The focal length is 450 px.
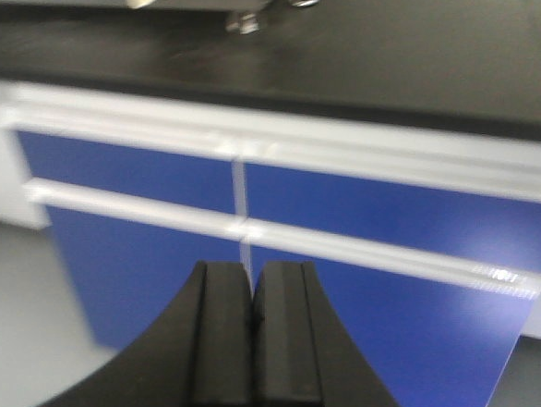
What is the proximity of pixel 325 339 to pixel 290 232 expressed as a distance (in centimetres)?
55.2

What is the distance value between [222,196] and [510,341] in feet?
1.356

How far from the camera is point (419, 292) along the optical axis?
0.609m

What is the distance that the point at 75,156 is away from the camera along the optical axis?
27.67 inches

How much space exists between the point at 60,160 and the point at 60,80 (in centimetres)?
18.4

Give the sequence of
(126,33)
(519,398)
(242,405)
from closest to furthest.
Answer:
(242,405) → (126,33) → (519,398)

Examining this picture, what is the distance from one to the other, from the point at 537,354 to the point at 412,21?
1050mm

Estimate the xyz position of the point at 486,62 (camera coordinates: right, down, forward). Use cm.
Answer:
(23.7, -15.6, 50.5)

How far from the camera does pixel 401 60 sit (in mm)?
520

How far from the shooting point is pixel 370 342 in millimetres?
658

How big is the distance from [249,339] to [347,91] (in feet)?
1.407

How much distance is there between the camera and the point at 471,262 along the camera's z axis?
0.575 metres

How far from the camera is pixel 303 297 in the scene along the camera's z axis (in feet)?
0.331

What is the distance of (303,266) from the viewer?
114 mm

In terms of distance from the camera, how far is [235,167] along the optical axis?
0.605 m

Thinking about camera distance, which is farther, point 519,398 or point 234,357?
point 519,398

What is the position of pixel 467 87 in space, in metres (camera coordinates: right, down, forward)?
(0.203, -0.120, 0.474)

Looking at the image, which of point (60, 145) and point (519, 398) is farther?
point (519, 398)

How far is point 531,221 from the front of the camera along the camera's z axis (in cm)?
52.7

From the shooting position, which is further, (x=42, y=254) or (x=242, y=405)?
(x=42, y=254)

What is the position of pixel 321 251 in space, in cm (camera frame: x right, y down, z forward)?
(6.9, 6.4, 62.6)

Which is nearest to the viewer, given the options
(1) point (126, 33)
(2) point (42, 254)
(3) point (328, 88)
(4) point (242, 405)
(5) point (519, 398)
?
(4) point (242, 405)

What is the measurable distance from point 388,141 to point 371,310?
0.258 metres
